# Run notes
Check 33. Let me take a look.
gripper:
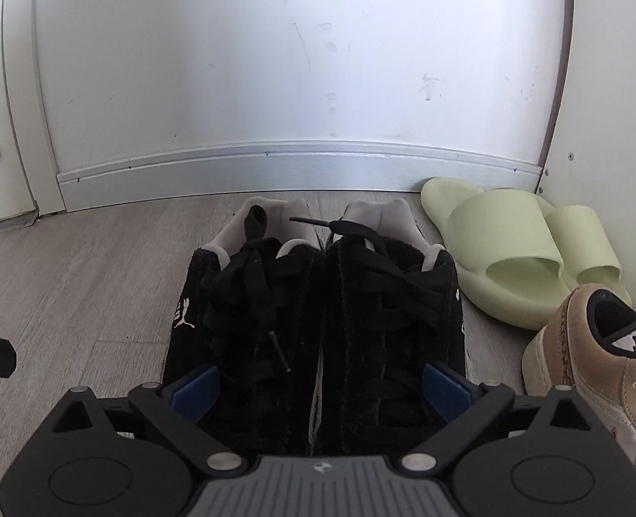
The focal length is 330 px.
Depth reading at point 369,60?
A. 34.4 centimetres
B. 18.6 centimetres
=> A
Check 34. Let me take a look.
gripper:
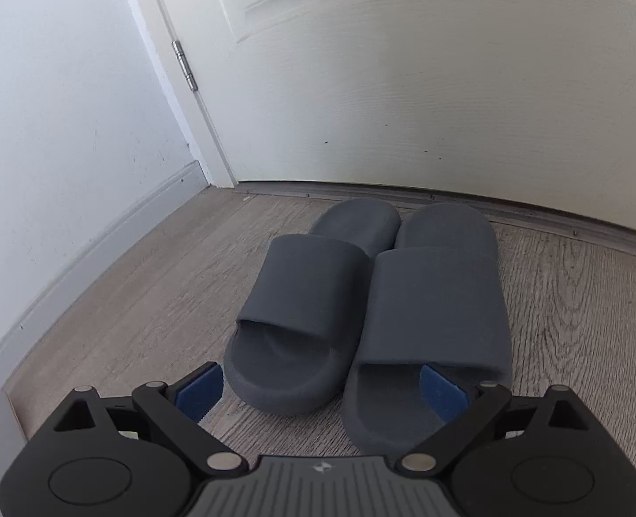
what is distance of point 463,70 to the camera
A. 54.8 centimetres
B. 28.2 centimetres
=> B
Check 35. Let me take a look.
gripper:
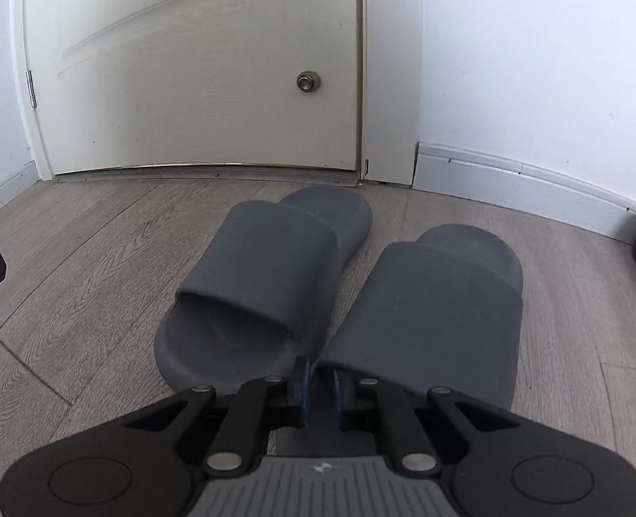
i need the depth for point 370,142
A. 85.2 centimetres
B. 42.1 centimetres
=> B
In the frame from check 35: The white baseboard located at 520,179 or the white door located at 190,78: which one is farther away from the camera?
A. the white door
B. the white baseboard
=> A
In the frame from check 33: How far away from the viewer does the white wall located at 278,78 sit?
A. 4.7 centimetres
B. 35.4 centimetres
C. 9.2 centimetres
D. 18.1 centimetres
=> B
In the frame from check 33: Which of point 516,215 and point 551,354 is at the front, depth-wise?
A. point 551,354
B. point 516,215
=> A
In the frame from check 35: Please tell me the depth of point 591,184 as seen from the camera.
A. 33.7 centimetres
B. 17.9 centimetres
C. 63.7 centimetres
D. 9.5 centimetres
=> A
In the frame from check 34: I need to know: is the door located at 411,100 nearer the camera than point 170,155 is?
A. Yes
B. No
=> A
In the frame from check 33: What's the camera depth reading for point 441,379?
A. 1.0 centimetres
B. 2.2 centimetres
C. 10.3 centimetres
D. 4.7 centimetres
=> C
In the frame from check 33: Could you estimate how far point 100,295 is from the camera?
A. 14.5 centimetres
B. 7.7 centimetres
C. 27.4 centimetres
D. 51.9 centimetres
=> C
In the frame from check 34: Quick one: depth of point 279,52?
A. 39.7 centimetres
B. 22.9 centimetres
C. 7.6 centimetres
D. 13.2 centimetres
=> A
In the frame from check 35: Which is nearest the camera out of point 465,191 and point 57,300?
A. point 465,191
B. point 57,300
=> B
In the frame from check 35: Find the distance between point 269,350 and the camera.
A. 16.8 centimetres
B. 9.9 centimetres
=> A
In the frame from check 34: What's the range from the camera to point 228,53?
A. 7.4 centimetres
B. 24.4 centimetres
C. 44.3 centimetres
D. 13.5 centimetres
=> C
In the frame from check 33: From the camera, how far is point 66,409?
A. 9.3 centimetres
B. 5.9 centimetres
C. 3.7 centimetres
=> B
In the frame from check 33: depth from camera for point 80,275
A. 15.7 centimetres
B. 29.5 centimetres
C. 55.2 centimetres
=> B
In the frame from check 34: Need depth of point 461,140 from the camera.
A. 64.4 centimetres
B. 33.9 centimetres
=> B
